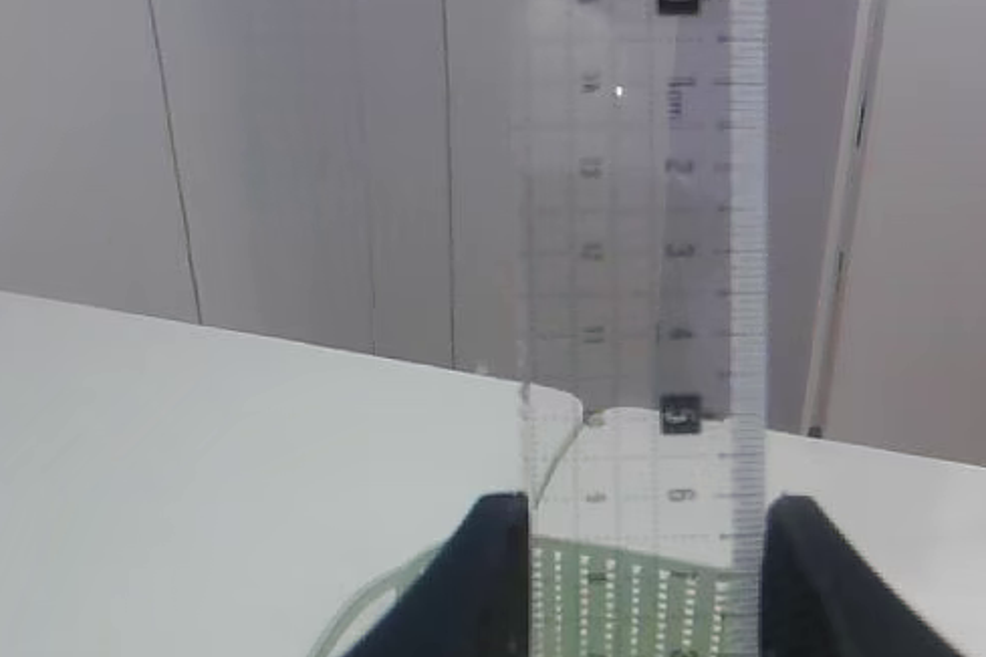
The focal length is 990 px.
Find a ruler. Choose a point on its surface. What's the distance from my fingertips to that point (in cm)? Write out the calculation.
Where the fingertips would meet: at (646, 569), depth ~ 12.0 cm
Ruler: at (638, 99), depth ~ 11.5 cm
Ahead = object depth - fingertip depth = 11.5 - 12.0 = -0.5 cm
Right of the fingertips ~ -0.1 cm
Down from the fingertips ~ -5.6 cm
Distance = sqrt(ahead**2 + right**2 + down**2) = sqrt((-0.5)**2 + (-0.1)**2 + (-5.6)**2) = 5.6 cm
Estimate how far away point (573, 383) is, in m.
0.119
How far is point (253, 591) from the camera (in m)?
0.534
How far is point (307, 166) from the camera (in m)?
1.602
